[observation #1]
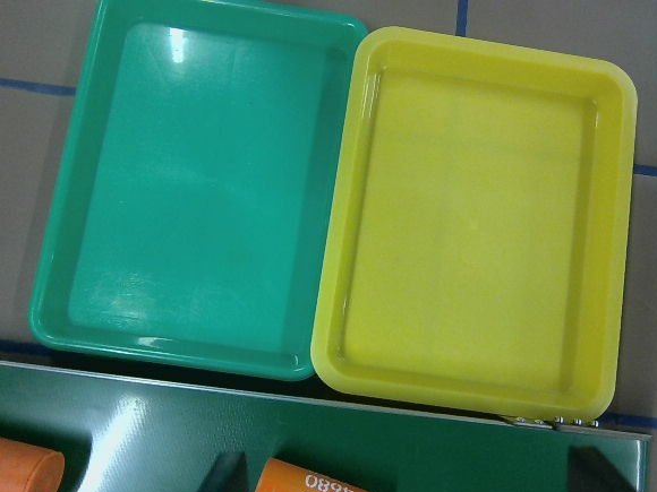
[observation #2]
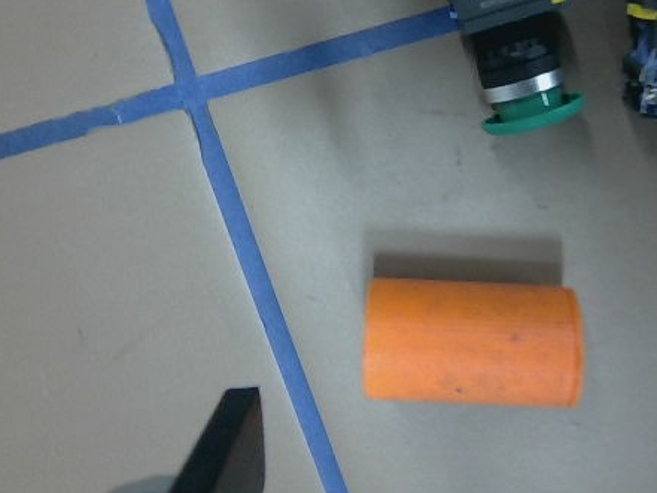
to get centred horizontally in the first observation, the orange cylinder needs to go right.
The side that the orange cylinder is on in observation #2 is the right.
